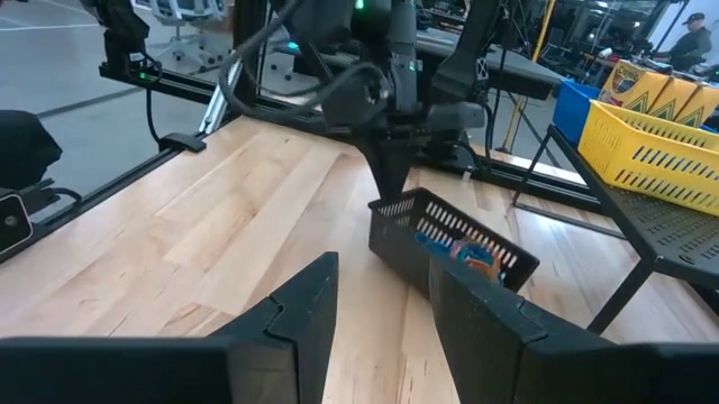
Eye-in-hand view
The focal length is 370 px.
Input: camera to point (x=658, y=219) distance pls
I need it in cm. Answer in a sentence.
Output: Relative to the camera, point (x=658, y=219) sits at a depth of 30.3 cm.
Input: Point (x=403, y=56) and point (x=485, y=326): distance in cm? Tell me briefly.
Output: Straight-line distance, point (x=403, y=56) to point (x=485, y=326): 31.9 cm.
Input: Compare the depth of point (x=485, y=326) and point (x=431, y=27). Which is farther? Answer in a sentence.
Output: From the camera's viewpoint, the farther of point (x=485, y=326) and point (x=431, y=27) is point (x=431, y=27).
